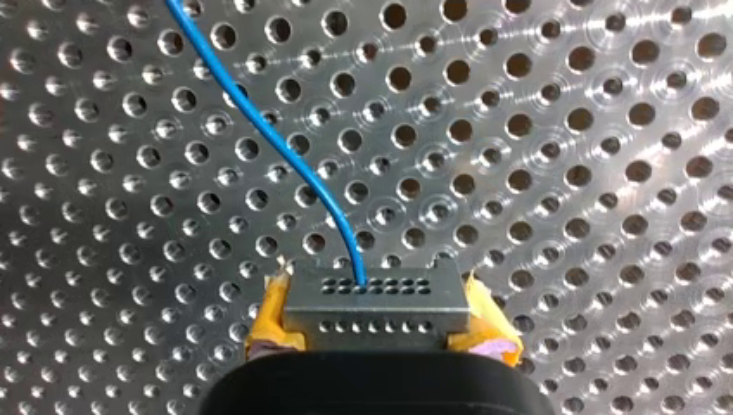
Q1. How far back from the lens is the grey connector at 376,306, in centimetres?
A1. ~11.3 cm

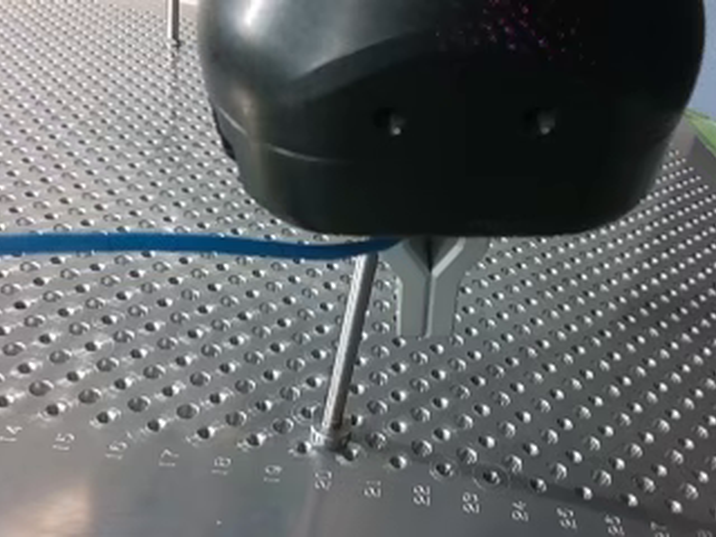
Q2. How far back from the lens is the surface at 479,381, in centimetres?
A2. ~33.4 cm

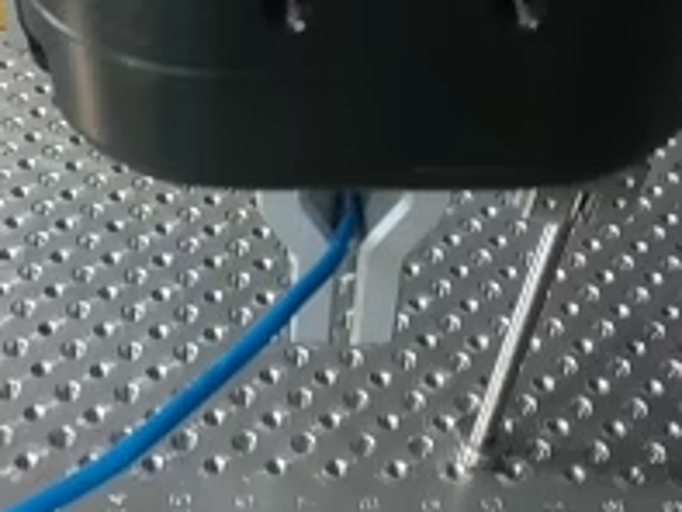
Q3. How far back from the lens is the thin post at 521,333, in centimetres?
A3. ~32.0 cm

